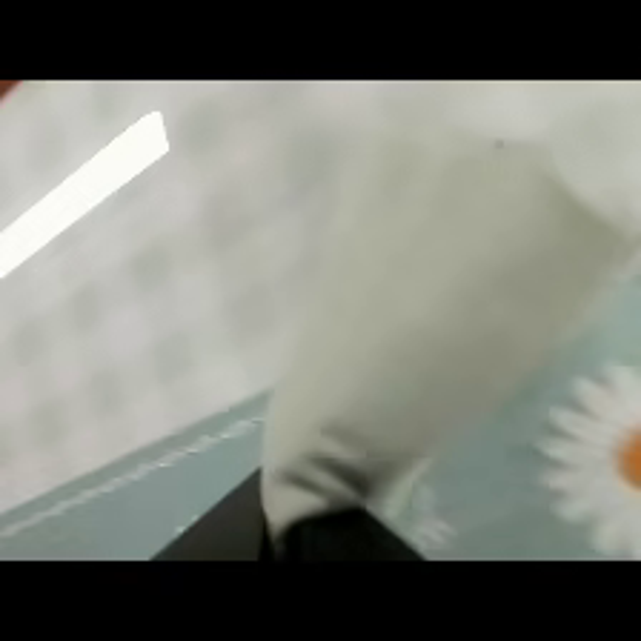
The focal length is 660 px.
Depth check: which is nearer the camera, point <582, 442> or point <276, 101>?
Point <582, 442> is nearer the lens.
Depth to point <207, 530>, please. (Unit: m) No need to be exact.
It's roughly 0.14 meters from the lens.
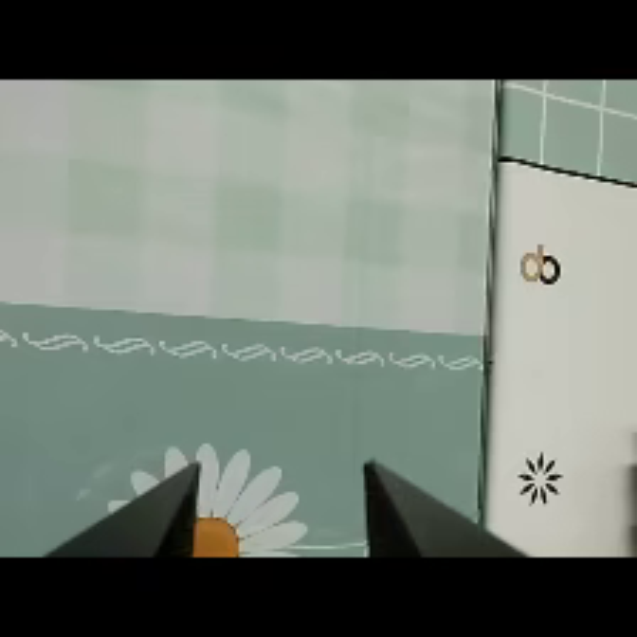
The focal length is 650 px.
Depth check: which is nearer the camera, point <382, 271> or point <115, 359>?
Point <115, 359> is nearer the lens.
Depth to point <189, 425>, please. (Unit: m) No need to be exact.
It's roughly 0.37 meters from the lens.
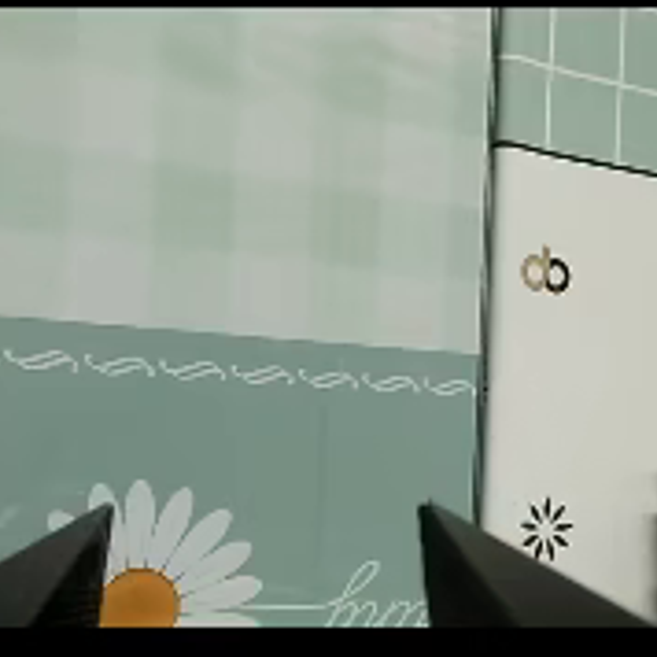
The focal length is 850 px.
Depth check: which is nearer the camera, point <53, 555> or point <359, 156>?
Point <53, 555> is nearer the lens.
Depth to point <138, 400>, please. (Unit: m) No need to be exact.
It's roughly 0.40 meters from the lens.
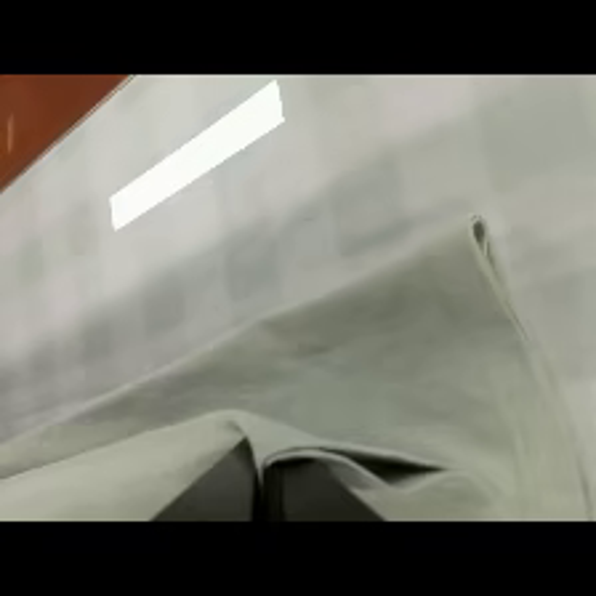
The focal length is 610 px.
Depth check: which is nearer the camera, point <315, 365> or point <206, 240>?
Point <315, 365> is nearer the lens.
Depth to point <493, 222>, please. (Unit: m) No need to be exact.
It's roughly 0.24 meters from the lens.
